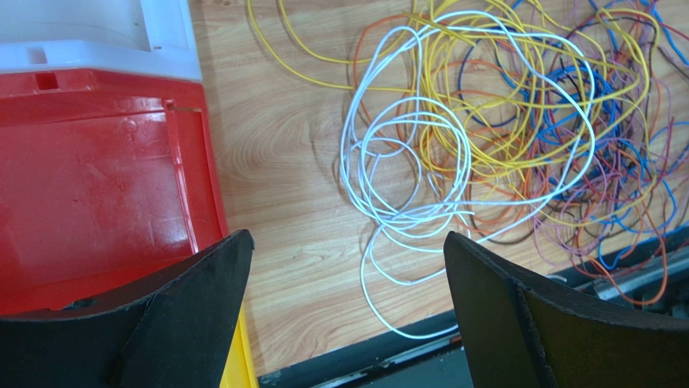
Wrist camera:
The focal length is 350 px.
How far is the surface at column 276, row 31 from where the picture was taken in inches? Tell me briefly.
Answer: About 9.4 in from the camera.
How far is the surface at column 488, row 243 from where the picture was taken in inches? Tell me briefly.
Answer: About 12.3 in from the camera.
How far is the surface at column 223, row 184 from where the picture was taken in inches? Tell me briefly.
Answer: About 9.6 in from the camera.
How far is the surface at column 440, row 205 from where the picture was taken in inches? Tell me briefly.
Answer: About 11.5 in from the camera.
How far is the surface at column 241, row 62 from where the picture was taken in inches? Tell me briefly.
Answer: About 9.3 in from the camera.
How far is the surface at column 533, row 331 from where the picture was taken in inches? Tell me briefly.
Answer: About 3.0 in from the camera.
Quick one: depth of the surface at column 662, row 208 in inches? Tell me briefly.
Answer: About 14.4 in.
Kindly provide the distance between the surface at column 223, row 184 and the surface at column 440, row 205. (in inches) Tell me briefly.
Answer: About 6.8 in apart.
